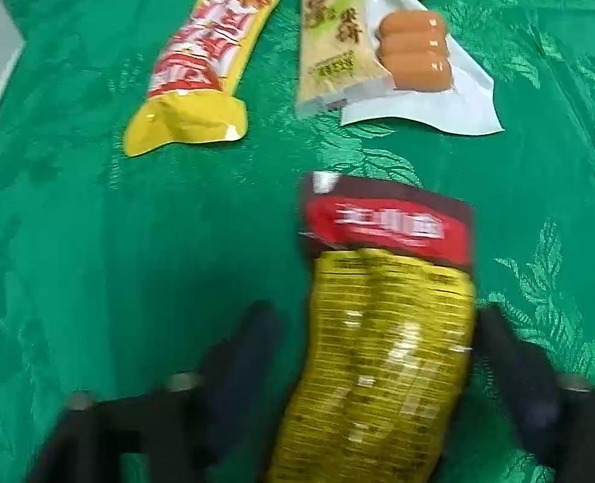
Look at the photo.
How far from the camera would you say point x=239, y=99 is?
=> 7 in
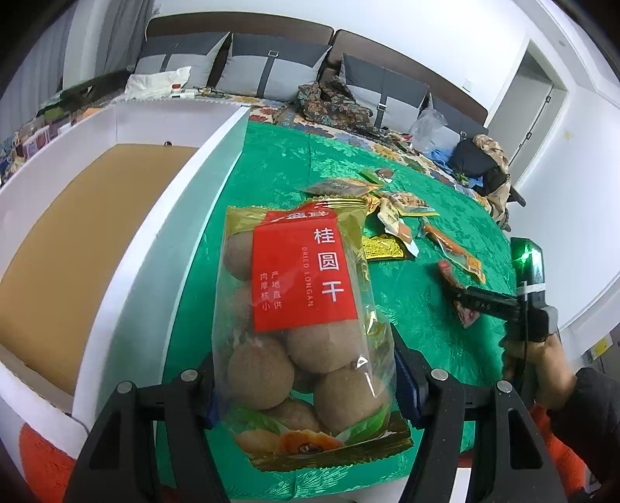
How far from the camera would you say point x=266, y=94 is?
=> 40 in
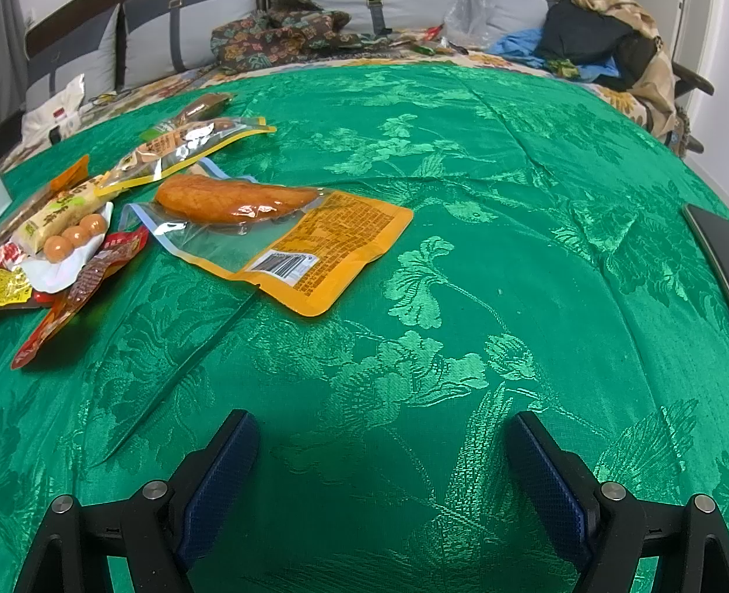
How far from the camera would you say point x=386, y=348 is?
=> 5 in
